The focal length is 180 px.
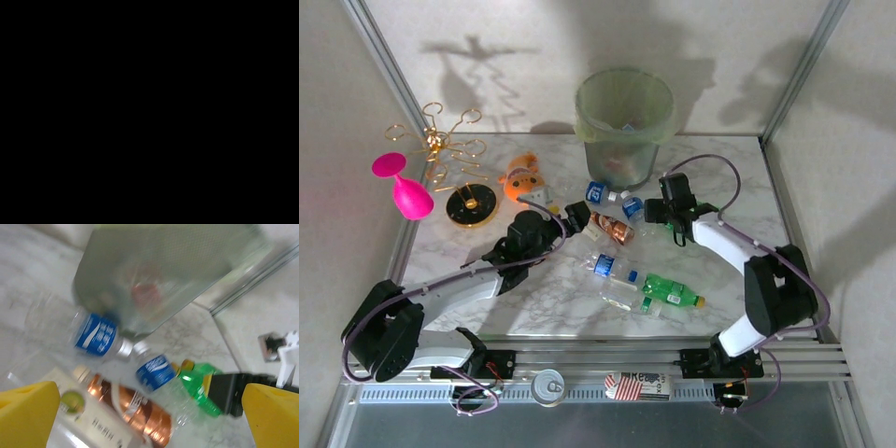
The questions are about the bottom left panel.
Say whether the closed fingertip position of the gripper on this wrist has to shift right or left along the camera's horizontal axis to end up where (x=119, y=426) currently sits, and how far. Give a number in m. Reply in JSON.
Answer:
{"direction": "left", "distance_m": 0.036}

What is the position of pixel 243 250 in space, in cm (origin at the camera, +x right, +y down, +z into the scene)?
(11.9, -10.7, 22.7)

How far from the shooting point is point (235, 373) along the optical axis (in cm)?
24.6

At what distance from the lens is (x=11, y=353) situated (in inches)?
9.42

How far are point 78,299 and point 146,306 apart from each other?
0.14m

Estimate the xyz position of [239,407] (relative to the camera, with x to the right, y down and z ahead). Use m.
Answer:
(0.121, 0.097, 0.241)

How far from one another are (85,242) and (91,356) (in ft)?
1.03

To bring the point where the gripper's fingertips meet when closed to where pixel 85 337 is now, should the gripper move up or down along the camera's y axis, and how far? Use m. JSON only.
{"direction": "up", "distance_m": 0.026}

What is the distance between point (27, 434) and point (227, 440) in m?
0.45

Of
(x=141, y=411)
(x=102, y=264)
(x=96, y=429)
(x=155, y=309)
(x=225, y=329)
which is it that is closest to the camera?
(x=96, y=429)

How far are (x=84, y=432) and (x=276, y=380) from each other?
0.803 ft

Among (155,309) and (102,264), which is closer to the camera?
(102,264)

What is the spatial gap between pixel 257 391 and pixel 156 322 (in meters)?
0.28

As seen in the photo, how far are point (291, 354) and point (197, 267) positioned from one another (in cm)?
17.1

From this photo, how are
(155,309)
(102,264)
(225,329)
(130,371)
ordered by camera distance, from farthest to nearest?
(225,329), (130,371), (155,309), (102,264)

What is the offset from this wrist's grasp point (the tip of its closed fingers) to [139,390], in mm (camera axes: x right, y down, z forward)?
(-18, 71, 241)

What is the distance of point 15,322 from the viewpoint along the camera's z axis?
0.26 meters

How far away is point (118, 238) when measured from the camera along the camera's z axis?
245 mm

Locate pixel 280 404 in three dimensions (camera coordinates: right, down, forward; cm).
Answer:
(5.1, 2.7, 7.0)

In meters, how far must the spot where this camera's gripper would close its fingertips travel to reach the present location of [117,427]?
0.15

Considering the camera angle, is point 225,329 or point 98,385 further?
point 225,329

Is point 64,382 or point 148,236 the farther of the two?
point 148,236

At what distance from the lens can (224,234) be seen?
8.11 inches

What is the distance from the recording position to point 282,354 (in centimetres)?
24.4

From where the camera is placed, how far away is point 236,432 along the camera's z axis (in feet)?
1.47

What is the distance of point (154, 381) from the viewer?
1.012 ft

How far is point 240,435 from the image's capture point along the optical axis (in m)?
0.45
